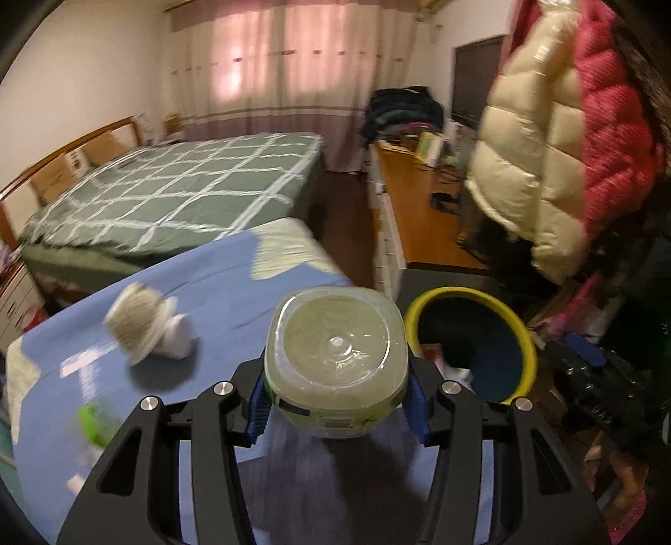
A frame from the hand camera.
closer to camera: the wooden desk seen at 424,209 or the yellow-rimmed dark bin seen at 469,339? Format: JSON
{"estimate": "yellow-rimmed dark bin"}
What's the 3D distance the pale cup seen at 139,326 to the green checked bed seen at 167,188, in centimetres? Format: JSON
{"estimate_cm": 124.6}
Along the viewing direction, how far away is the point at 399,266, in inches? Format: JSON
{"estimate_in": 29.0}
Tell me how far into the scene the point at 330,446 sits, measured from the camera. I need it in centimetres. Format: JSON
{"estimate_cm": 19.2}
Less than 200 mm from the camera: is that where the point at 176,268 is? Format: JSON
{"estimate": false}
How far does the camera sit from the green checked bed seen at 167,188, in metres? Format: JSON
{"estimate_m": 1.105}
